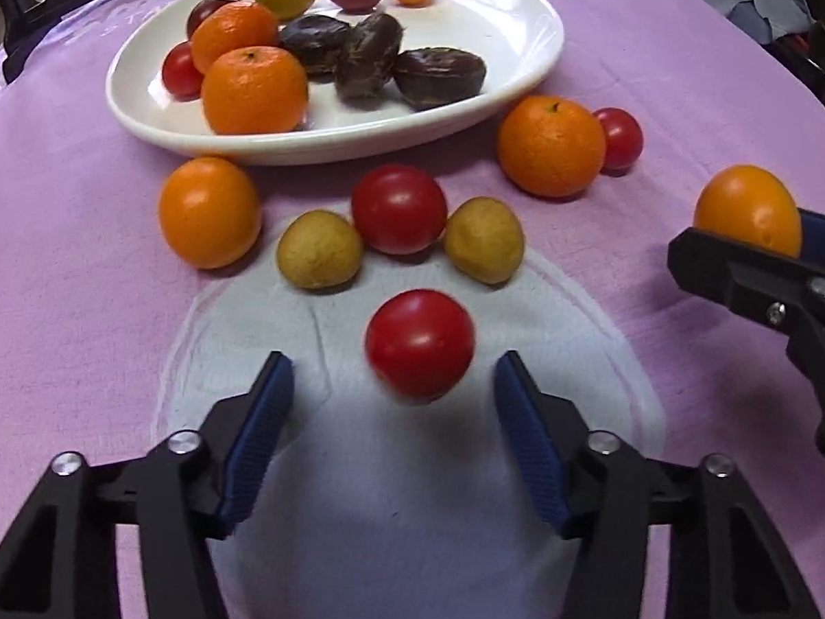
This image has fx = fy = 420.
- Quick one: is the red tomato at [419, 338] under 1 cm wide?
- nope
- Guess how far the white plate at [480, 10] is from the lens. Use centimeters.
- The depth is 24.4 cm.
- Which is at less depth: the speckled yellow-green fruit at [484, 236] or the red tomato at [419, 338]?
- The red tomato, by the look of it.
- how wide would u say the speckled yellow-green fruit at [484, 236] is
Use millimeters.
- That'd be about 26 mm.
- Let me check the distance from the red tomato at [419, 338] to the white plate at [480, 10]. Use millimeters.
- ~237 mm
